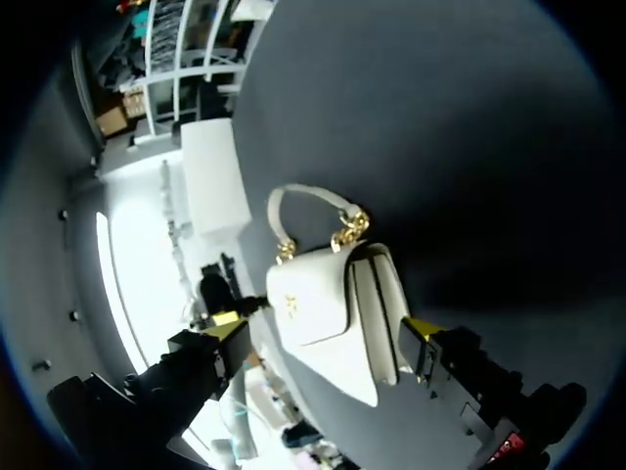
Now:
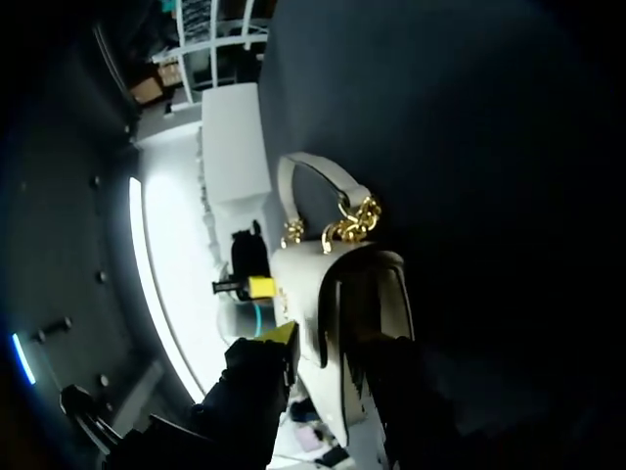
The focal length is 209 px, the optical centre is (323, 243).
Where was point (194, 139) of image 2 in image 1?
[158, 173]
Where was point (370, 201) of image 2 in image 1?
[361, 214]
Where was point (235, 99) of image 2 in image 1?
[212, 134]
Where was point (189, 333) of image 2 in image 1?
hidden
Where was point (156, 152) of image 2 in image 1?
[121, 186]
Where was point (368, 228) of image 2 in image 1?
[361, 231]
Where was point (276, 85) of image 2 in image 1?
[257, 123]
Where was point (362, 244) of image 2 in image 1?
[360, 242]
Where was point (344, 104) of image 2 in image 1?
[333, 147]
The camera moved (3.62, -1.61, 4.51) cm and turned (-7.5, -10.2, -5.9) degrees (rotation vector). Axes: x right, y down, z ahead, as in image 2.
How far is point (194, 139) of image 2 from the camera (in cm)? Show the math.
Same point in image 1: (158, 173)
Lens distortion: too large to triangulate
Estimated depth ≈ 225.0 cm
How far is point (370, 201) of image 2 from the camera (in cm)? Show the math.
Same point in image 1: (361, 214)
Lens distortion: small
Without the rotation = (361, 214) rotated by (7.5, 10.2, 5.9) degrees = (407, 190)
Parallax in x = 407 − 370 = 37 px
Pixels from centre = 407 − 323 = 84 px
Depth = (focal length × move right − pixels from centre × move ahead) ÷ parallax = (209 × 3.62 − 84 × 4.51) ÷ 37 = (756.58 − 378.84) ÷ 37 = 377.74 ÷ 37 = 10.2 cm
